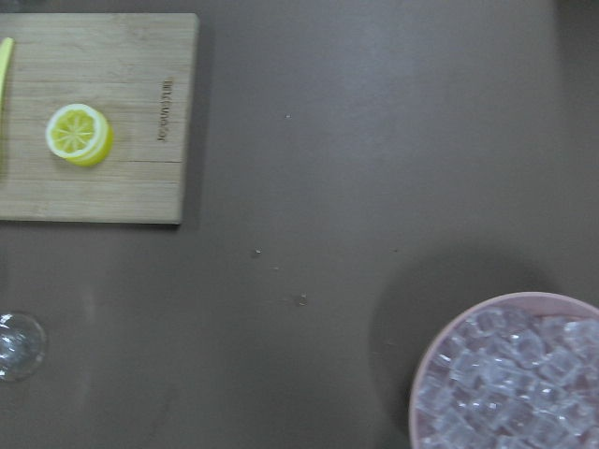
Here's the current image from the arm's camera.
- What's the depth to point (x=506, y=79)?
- 19 inches
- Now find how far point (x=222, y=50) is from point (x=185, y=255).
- 9 inches
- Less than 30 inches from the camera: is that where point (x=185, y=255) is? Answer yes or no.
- yes
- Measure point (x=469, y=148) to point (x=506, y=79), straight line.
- 4 inches
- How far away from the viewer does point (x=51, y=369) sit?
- 17 inches
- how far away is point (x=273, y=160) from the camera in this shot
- 19 inches
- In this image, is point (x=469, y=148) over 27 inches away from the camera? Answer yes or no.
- no
